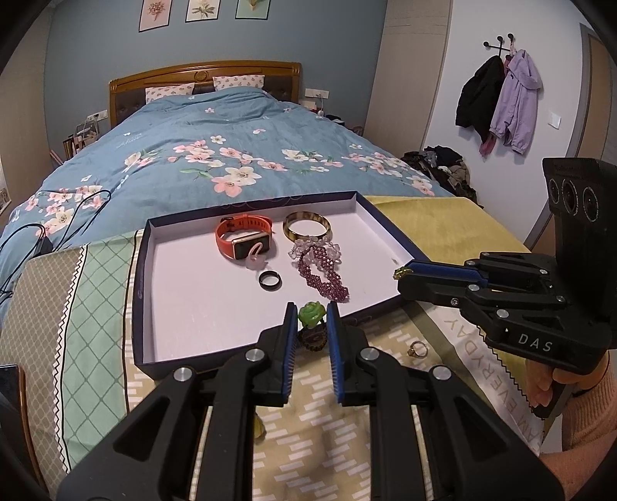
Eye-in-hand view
**Can you tell me whether the green rose located at (309, 313) or the dark blue tray located at (139, 293) is closer to the camera? Tell me briefly.**
The green rose is in front.

**Determine whether point (423, 287) is positioned farther from the camera than point (276, 48). Write 1 for yes and 0 for no.**
0

**How far do you reckon the dark blue tray located at (139, 293) is from point (276, 48)? Use millimeters. Tell me briefly.**
Roughly 2351 mm in a straight line.

**Depth of point (176, 126) from the viewer? Use millimeters. Tell me briefly.**
Point (176, 126) sits about 831 mm away.

**am i right that point (186, 330) is further from camera than point (173, 141)
Write 1 for yes and 0 for no.**
0

**Does the camera see point (340, 133) at a greater distance than point (413, 195)? Write 1 for yes and 0 for no.**
1

